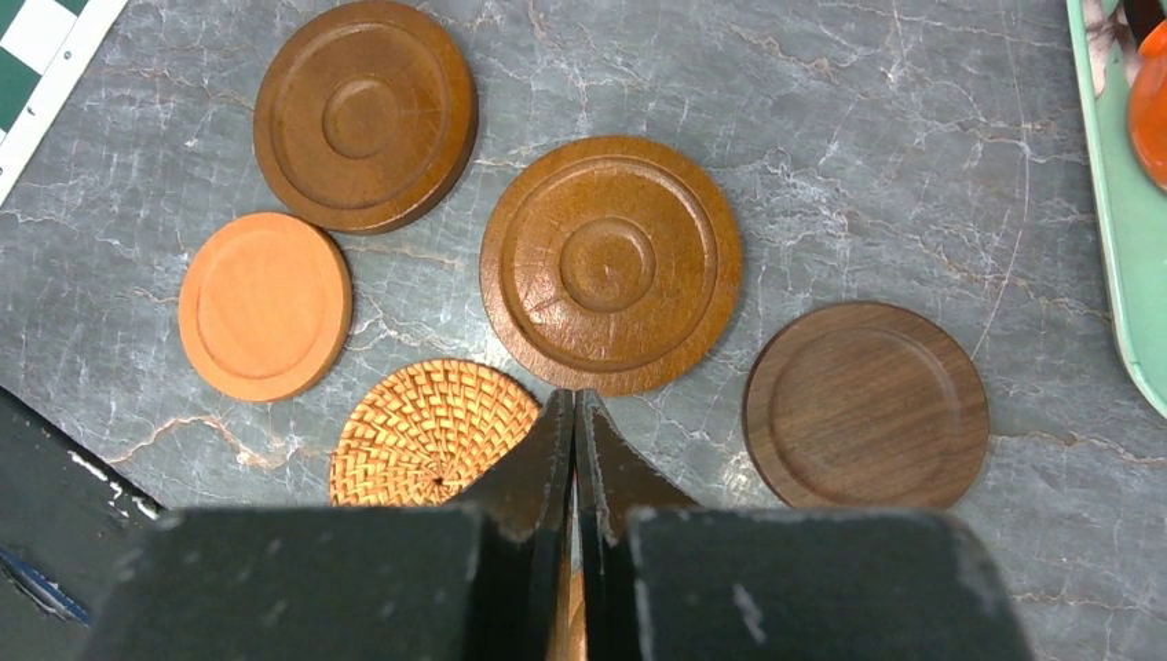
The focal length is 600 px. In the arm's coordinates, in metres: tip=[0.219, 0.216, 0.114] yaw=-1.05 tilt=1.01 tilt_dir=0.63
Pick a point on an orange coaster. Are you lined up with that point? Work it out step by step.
Orange coaster: pixel (264, 299)
Where the gripper would land, going straight down: (621, 400)
Gap right in the picture ≈ -0.167 m
Gap up in the picture ≈ 0.048 m
Picture right, in the arm's axes = (cos(yaw), sin(yaw)) = (cos(-1.05), sin(-1.05)) = (0.498, -0.867)
Picture up, in the arm's axes = (-sin(yaw), cos(yaw)) = (0.867, 0.498)
Move = gap right · picture right + gap up · picture up = -0.167 · (0.498, -0.867) + 0.048 · (0.867, 0.498) = (-0.042, 0.169) m
New position = tip + move = (0.219, 0.216) + (-0.042, 0.169) = (0.177, 0.385) m
Distance to move = √((-0.042)² + 0.169²) = 0.174 m
Lined up (within 0.02 m)? 0.174 ≥ 0.02, so no
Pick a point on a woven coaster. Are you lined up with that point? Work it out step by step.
Woven coaster: pixel (443, 416)
Where the gripper would land, going straight down: (621, 400)
Gap right in the picture ≈ -0.077 m
Gap up in the picture ≈ -0.007 m
Picture right, in the arm's axes = (cos(yaw), sin(yaw)) = (cos(-1.05), sin(-1.05)) = (0.498, -0.867)
Picture up, in the arm's axes = (-sin(yaw), cos(yaw)) = (0.867, 0.498)
Move = gap right · picture right + gap up · picture up = -0.077 · (0.498, -0.867) + (-0.007) · (0.867, 0.498) = (-0.044, 0.063) m
New position = tip + move = (0.219, 0.216) + (-0.044, 0.063) = (0.175, 0.279) m
Distance to move = √((-0.044)² + 0.063²) = 0.077 m
Lined up (within 0.02 m)? 0.077 ≥ 0.02, so no
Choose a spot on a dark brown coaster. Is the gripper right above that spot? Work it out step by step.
Dark brown coaster: pixel (864, 409)
Where the gripper would land, going straight down: (621, 400)
Gap right in the picture ≈ 0.096 m
Gap up in the picture ≈ -0.004 m
Picture right, in the arm's axes = (cos(yaw), sin(yaw)) = (cos(-1.05), sin(-1.05)) = (0.498, -0.867)
Picture up, in the arm's axes = (-sin(yaw), cos(yaw)) = (0.867, 0.498)
Move = gap right · picture right + gap up · picture up = 0.096 · (0.498, -0.867) + (-0.004) · (0.867, 0.498) = (0.044, -0.085) m
New position = tip + move = (0.219, 0.216) + (0.044, -0.085) = (0.263, 0.131) m
Distance to move = √(0.044² + (-0.085)²) = 0.096 m
Lined up (within 0.02 m)? 0.096 ≥ 0.02, so no
